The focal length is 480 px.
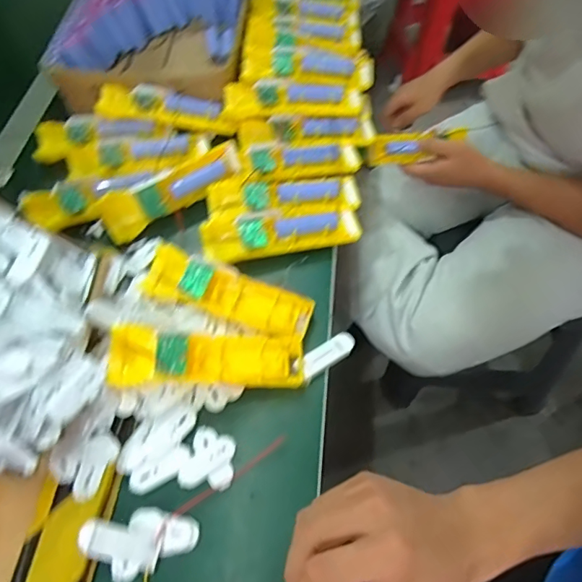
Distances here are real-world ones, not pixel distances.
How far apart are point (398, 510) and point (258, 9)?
69.9cm

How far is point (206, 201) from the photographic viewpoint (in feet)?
1.736

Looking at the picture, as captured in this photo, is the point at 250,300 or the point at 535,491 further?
the point at 250,300

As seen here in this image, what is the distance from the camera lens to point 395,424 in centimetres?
115.2

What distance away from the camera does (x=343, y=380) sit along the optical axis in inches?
45.83

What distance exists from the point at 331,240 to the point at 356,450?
30.38 inches

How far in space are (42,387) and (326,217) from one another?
300 millimetres

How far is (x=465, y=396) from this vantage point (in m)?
1.181

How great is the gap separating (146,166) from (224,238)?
0.485 ft

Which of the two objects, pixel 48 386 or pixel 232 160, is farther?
pixel 232 160

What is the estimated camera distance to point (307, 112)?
571mm

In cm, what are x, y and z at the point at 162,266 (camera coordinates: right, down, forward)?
(-12.3, -2.3, 45.9)

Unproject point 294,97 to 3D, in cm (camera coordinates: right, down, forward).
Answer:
(0.4, -22.7, 56.6)

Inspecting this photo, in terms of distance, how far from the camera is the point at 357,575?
263 mm

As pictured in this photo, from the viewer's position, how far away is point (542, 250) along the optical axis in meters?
0.674

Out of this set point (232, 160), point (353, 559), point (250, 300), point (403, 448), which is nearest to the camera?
point (353, 559)

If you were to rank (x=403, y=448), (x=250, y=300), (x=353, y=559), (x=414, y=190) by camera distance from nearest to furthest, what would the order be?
(x=353, y=559) → (x=250, y=300) → (x=414, y=190) → (x=403, y=448)

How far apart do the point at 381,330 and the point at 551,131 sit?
358mm

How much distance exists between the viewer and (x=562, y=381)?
3.866ft

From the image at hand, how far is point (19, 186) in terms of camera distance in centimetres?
57.6

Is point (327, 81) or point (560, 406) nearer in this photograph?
point (327, 81)

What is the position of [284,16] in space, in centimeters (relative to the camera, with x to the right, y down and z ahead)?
(-1.0, -39.6, 69.6)

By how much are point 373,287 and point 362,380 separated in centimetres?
59.9
